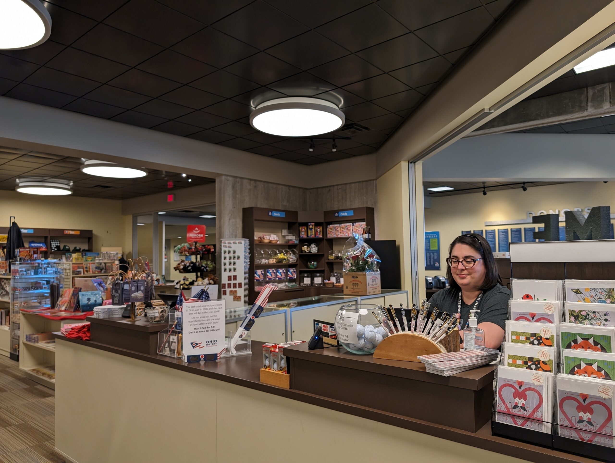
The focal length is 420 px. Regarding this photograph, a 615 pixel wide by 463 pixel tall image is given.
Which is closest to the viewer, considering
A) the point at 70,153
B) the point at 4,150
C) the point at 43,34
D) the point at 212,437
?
the point at 212,437

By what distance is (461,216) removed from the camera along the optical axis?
34.1 feet

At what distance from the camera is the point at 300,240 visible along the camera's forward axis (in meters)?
8.69

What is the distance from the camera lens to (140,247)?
12.5 meters

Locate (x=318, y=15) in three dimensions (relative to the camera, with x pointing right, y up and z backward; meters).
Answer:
(0.09, 1.76, -3.38)

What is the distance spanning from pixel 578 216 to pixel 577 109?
283 cm

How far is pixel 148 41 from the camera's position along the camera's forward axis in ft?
12.4

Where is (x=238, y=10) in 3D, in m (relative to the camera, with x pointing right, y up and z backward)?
(-0.55, 1.77, -3.32)

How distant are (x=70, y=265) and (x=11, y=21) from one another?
15.4 feet

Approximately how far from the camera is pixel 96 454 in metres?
3.04

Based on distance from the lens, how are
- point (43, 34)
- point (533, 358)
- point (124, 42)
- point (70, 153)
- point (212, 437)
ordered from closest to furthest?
point (533, 358)
point (212, 437)
point (43, 34)
point (124, 42)
point (70, 153)

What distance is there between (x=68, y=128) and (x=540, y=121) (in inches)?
246

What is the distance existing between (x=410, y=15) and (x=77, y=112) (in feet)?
14.7

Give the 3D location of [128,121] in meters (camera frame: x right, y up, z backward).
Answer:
(-2.56, 1.58, -5.96)

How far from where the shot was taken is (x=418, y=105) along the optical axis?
5492 mm

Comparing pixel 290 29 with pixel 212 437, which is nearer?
pixel 212 437

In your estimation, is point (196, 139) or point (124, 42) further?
point (196, 139)

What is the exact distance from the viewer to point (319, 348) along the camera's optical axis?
6.45 feet

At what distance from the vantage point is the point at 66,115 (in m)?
5.50

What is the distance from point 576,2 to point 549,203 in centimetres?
698

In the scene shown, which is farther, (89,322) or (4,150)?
(4,150)

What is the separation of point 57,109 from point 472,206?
8.81 metres

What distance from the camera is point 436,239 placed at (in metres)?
11.3
